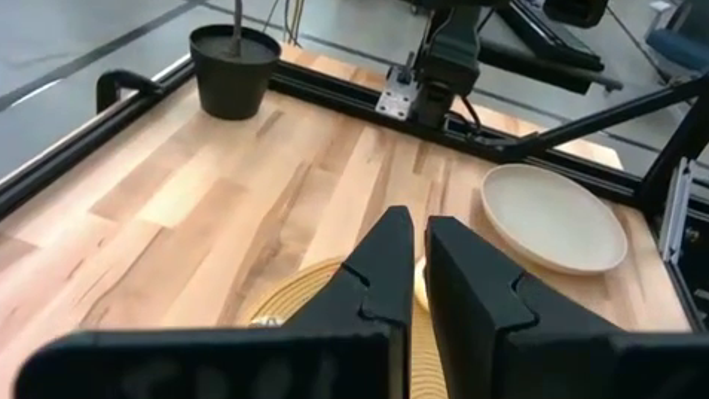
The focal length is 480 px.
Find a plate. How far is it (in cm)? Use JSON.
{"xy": [556, 224], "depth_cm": 64.1}
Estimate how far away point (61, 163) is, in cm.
50.8
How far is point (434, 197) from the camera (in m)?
0.642
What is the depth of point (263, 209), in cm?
54.3
